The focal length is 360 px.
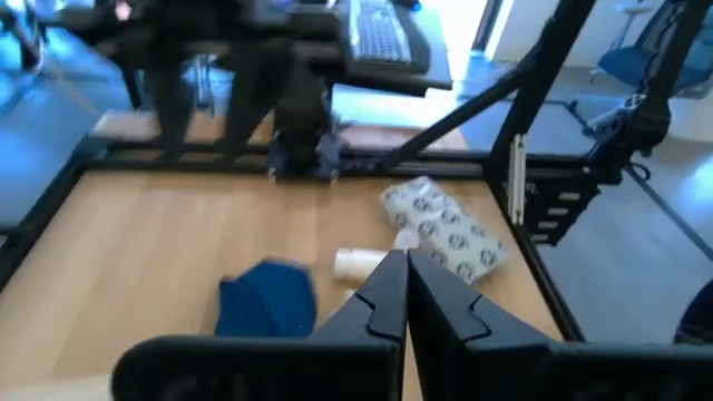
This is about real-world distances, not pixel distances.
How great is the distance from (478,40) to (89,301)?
12.058ft

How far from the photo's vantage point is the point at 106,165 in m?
0.60

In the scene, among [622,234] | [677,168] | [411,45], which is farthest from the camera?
[677,168]

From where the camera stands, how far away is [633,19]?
8.249ft

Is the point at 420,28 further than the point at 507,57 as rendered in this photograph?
No

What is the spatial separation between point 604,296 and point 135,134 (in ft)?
6.12

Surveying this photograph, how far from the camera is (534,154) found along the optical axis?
76.4 cm

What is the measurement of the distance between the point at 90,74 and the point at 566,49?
9.679ft

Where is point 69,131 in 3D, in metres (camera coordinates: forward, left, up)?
(1.987, 1.618, 0.403)

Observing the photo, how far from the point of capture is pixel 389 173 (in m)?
0.68

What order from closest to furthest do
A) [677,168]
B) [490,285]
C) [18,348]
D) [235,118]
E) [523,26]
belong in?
[235,118] → [18,348] → [490,285] → [677,168] → [523,26]

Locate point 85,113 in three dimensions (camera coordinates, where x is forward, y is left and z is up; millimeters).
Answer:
(2127, 1639, 544)

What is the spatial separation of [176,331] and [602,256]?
6.497 ft

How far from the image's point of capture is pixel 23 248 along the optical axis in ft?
1.55

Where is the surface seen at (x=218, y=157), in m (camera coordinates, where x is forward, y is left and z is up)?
(0.654, 0.256, 0.085)

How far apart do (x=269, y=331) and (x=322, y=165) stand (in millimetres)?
338

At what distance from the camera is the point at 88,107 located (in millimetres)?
2160

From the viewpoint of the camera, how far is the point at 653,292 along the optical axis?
1.66 meters

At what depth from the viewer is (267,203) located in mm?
602

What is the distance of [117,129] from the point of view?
66.9 cm

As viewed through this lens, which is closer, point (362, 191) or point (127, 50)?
point (127, 50)

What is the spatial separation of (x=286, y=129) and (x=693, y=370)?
0.61m

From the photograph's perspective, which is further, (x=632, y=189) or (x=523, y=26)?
(x=523, y=26)
